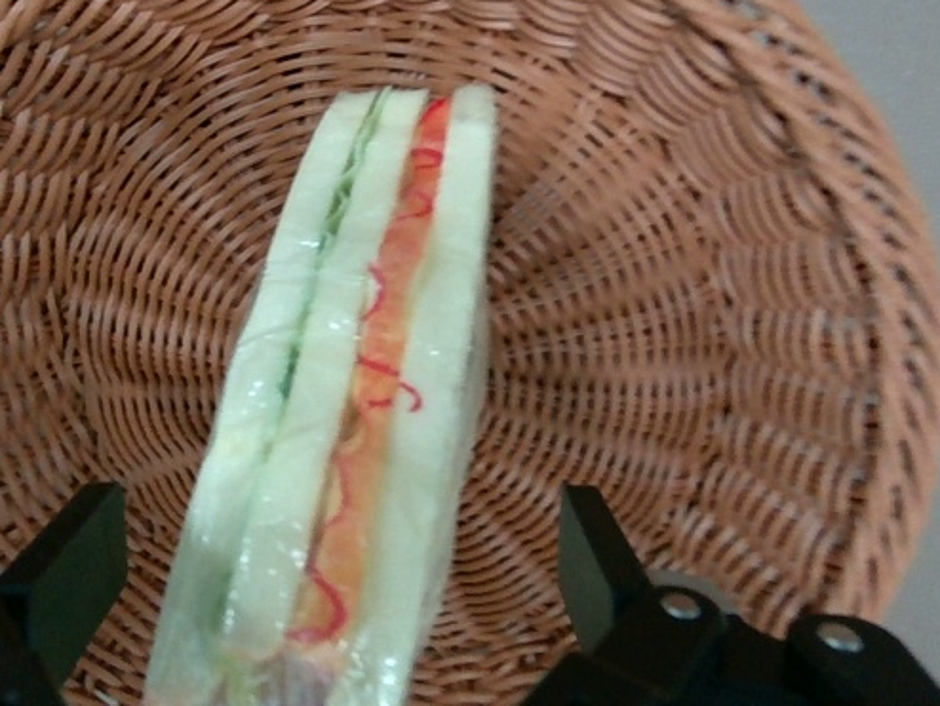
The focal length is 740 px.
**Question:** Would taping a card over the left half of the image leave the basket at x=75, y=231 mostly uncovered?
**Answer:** no

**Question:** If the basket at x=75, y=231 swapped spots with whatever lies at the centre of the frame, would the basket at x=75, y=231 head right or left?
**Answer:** right

